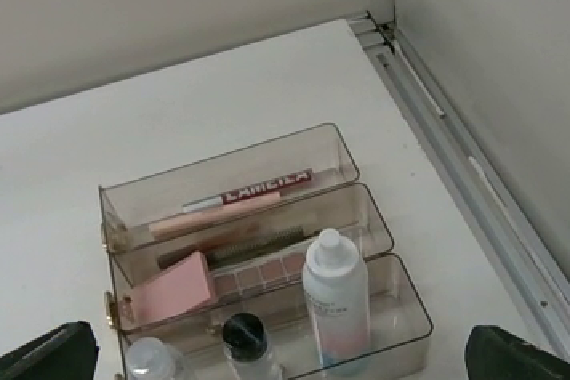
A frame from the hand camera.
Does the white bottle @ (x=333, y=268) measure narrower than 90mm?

yep

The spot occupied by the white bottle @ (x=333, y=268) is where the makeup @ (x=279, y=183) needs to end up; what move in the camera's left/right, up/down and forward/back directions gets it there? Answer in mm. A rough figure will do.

33mm to the right, 75mm down and 215mm back

